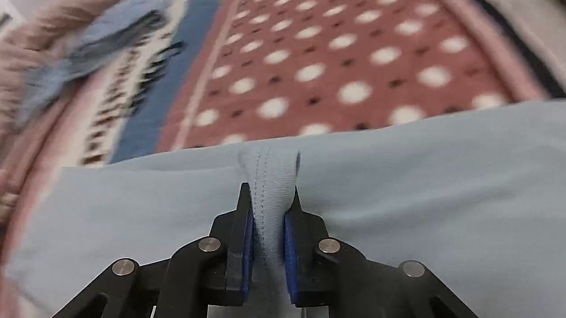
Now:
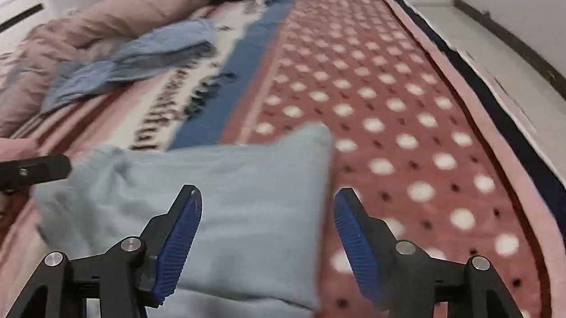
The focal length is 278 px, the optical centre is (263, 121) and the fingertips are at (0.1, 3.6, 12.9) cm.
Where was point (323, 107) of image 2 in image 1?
[284, 71]
